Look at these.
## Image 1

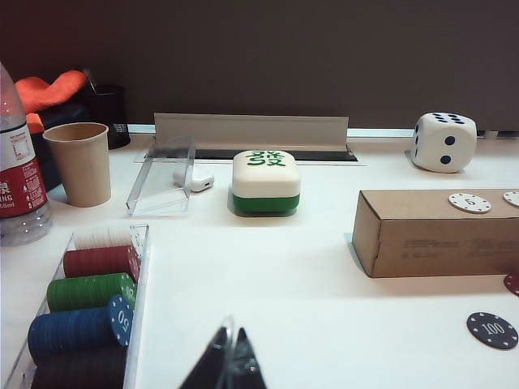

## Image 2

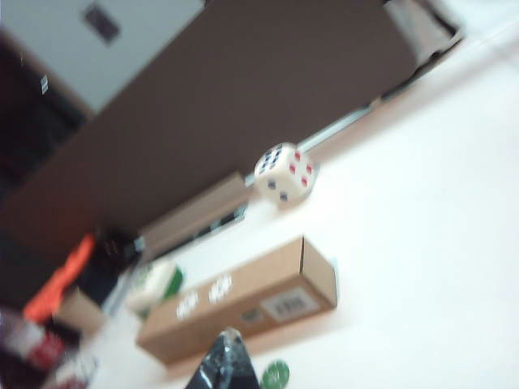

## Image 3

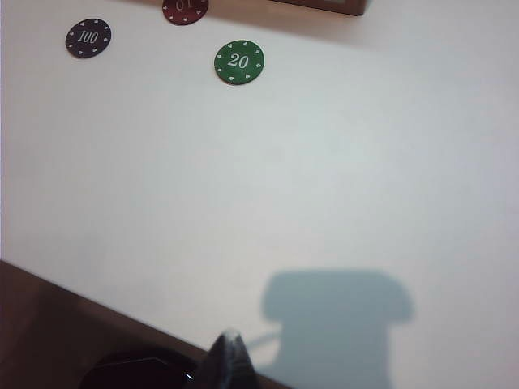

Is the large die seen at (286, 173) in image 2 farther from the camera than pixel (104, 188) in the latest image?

Yes.

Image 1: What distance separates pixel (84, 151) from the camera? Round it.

44 cm.

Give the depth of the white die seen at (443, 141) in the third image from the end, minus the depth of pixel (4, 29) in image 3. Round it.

27 cm.

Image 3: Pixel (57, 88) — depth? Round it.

30 cm.

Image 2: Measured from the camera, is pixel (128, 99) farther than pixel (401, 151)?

Yes.

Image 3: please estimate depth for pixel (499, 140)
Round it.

25 cm.

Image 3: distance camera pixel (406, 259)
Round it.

23 cm.

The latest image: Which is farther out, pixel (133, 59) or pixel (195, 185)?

Pixel (133, 59).

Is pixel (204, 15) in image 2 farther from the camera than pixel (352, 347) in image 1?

Yes.

